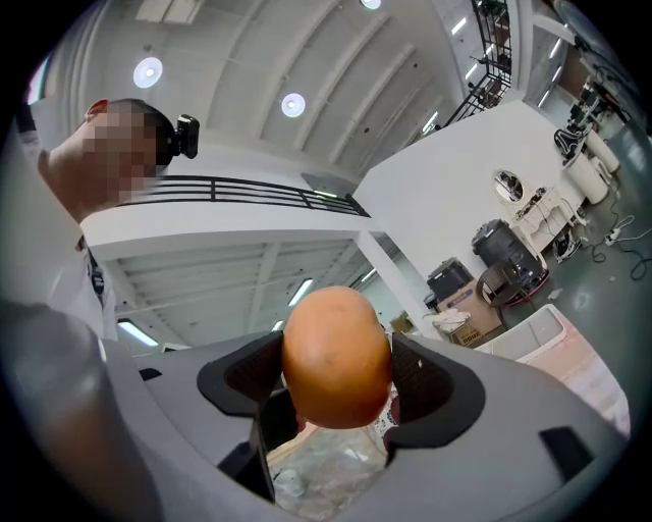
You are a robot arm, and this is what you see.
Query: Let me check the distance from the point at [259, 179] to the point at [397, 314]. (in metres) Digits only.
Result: 5.959
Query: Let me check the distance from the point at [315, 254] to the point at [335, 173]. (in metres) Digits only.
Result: 3.079
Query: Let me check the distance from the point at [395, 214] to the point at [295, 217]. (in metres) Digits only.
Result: 2.046
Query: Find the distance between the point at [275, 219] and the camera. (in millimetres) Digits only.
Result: 1564
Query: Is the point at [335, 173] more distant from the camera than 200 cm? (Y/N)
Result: Y
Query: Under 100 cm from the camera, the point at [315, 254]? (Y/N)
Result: N
